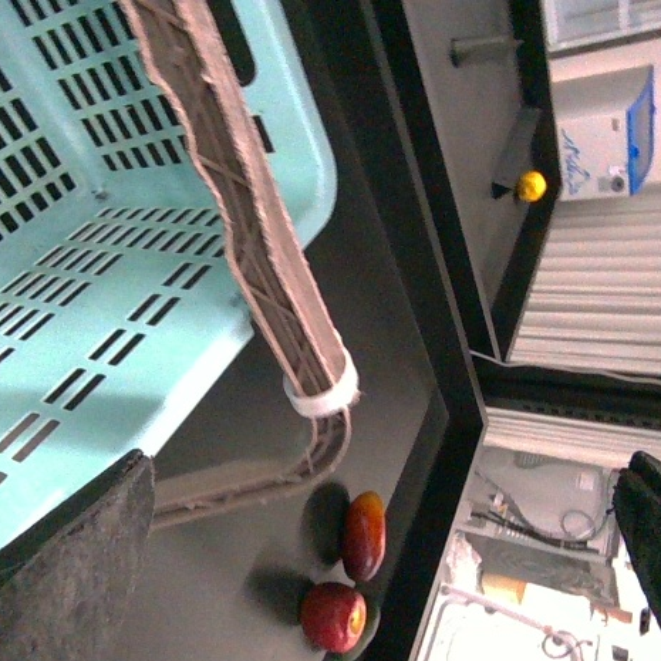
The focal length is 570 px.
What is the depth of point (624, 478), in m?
0.099
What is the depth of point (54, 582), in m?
0.071
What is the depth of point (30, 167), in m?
0.383
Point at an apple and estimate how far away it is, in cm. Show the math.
Location: (333, 610)
Edge pixels: (302, 603), (363, 629)
Size in pixels = √((363 - 302)² + (629 - 603)²) = 66 px
Physical size ≈ 7.9 cm
Depth = focal length · physical size / size in pixels = 570 · 7.9 / 66 = 68.2 cm
